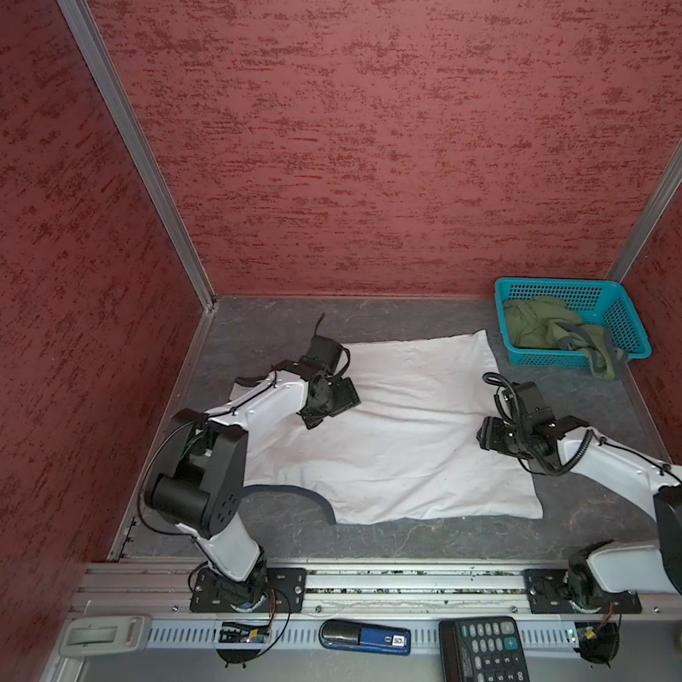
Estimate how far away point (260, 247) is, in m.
1.131
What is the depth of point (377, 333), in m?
1.162
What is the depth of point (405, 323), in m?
1.183
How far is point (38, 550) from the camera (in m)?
0.666
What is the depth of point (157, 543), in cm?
81.1
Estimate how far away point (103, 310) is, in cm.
81.5
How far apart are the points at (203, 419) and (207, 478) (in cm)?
7.1
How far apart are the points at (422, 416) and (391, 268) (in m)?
0.438
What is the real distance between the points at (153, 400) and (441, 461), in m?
0.706
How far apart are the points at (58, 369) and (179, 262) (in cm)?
49.4
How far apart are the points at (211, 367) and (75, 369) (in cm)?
35.5
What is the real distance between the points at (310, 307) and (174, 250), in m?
0.388
